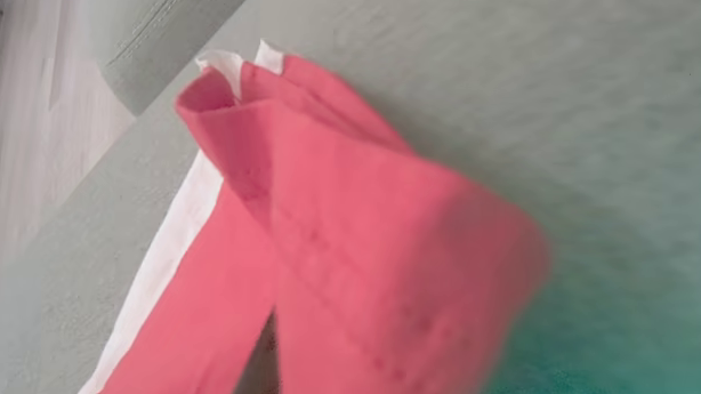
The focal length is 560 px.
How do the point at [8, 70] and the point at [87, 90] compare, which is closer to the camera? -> point at [87, 90]
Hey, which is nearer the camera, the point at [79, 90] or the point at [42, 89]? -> point at [79, 90]
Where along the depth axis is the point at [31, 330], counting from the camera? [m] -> 0.29
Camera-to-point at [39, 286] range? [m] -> 0.30
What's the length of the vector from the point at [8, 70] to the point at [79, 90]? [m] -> 0.99
